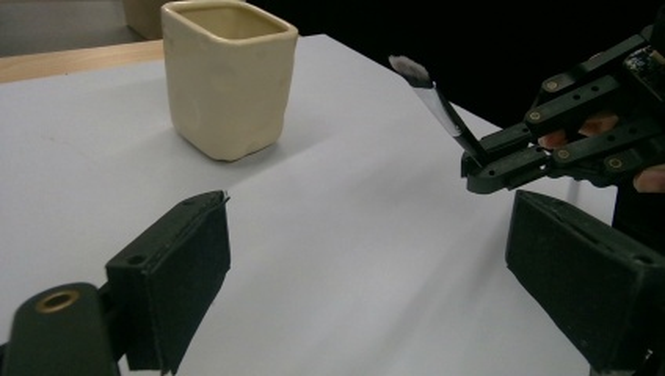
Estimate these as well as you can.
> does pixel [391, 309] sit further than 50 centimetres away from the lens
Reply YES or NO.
NO
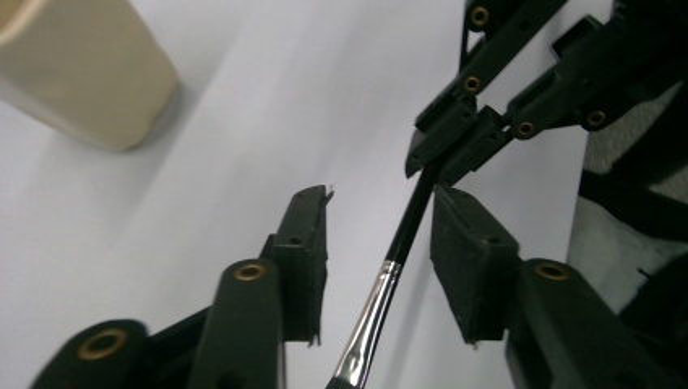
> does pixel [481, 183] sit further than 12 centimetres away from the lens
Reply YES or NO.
YES
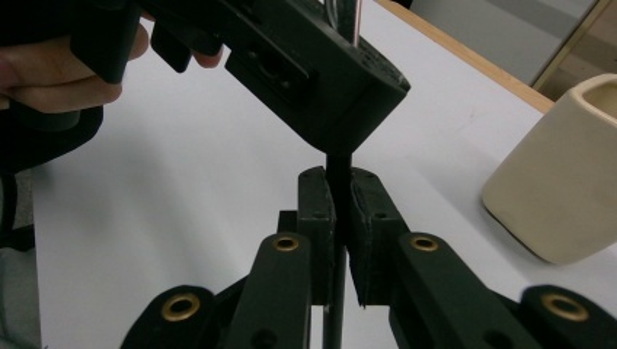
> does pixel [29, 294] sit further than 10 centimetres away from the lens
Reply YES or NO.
YES
